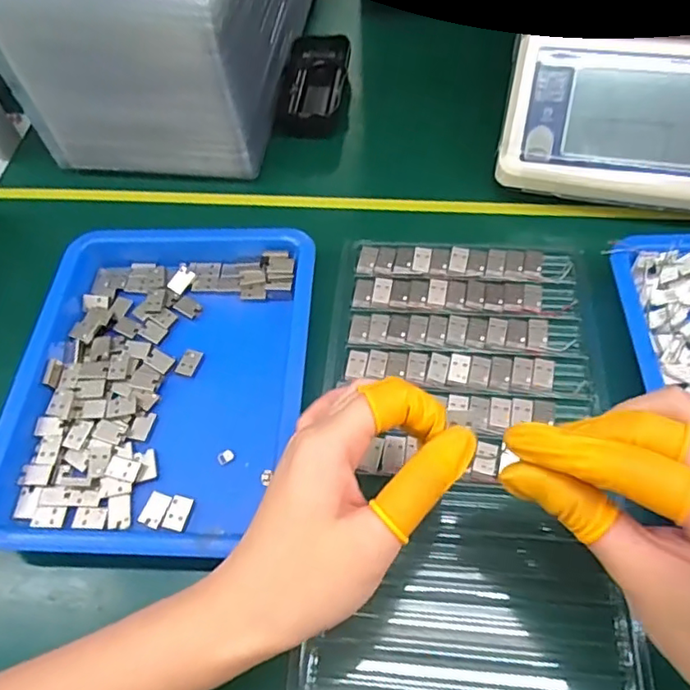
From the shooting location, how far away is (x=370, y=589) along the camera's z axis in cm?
21.7

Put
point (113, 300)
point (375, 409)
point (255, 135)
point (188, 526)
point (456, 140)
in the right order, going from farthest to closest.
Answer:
point (456, 140) → point (255, 135) → point (113, 300) → point (188, 526) → point (375, 409)

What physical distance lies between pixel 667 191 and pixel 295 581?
13.82 inches

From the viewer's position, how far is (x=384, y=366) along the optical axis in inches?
14.10

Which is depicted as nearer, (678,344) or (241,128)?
(678,344)

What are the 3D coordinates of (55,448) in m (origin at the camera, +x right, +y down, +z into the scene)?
(-0.168, 0.060, 0.340)

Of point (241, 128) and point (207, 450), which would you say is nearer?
point (207, 450)

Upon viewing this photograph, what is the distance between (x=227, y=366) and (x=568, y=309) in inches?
8.63

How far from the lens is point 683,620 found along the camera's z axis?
20.5 cm

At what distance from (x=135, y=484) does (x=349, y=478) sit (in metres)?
0.163

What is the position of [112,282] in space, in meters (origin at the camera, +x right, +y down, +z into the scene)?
(-0.160, -0.043, 0.404)

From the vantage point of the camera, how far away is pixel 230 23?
37.2 cm

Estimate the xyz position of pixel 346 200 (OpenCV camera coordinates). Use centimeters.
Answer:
(0.1, -10.6, 43.0)

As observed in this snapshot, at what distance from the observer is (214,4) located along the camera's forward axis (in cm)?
35.4

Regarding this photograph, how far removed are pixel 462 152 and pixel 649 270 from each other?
0.237m

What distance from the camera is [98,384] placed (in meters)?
0.361

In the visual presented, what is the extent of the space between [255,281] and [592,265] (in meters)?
0.230

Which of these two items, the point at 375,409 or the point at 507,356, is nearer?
the point at 375,409

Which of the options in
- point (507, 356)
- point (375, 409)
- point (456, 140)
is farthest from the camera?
point (456, 140)

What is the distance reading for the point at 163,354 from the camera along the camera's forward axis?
14.69 inches

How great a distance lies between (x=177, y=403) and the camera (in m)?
0.357

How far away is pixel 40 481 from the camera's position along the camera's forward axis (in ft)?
1.094

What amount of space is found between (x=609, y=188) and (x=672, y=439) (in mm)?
253
